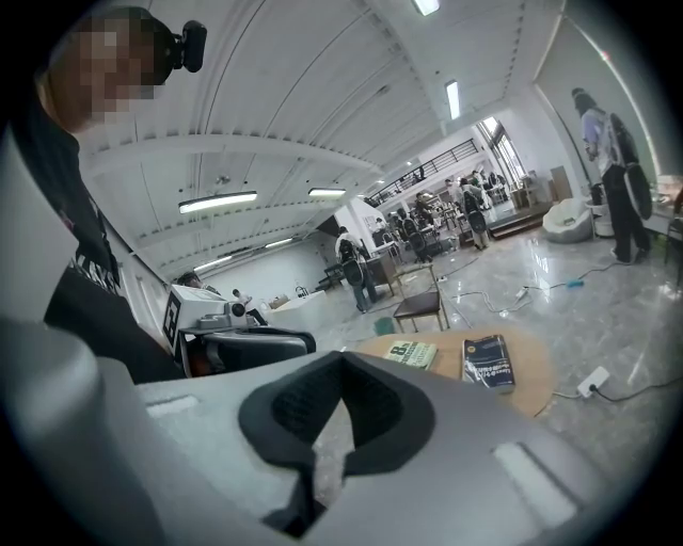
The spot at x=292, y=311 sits 9.9 ft from the camera.
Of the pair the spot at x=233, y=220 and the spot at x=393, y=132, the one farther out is the spot at x=233, y=220.
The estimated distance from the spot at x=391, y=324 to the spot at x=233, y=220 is 12.7 ft.
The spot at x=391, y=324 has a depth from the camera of 5.0 ft.
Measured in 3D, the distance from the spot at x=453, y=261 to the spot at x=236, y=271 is 19.2 ft.
